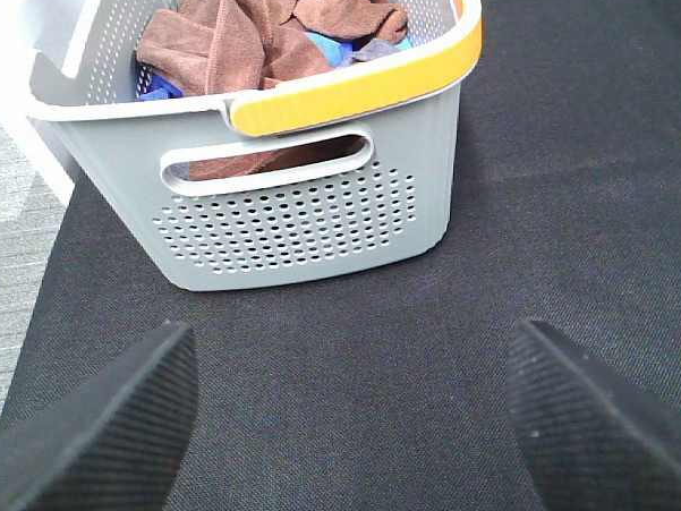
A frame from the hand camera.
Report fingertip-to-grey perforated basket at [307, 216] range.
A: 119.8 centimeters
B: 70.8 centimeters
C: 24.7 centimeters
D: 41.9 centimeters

C

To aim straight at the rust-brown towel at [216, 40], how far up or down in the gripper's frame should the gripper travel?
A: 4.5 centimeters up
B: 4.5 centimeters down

A

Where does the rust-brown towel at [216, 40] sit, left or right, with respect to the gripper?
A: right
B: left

B

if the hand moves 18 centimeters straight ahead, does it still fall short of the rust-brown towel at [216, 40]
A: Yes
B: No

A

